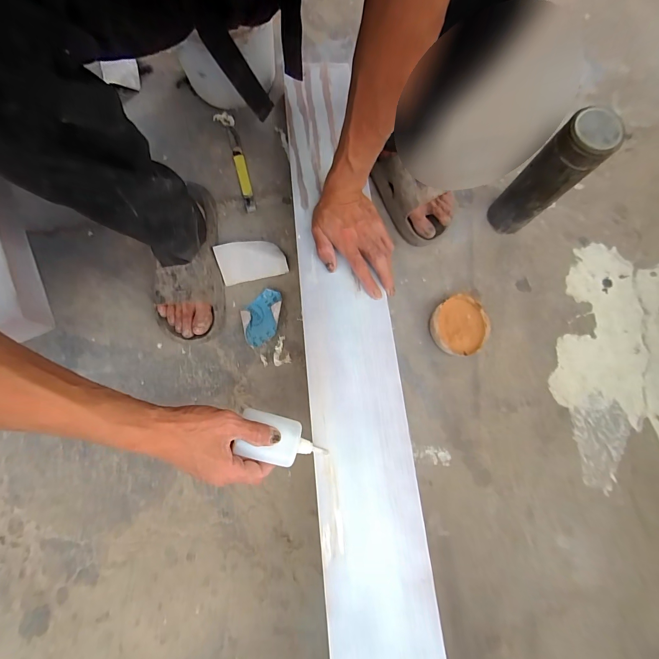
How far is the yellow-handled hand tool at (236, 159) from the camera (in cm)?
61.1
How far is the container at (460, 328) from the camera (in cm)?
55.2
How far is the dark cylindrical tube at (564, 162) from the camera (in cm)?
50.4
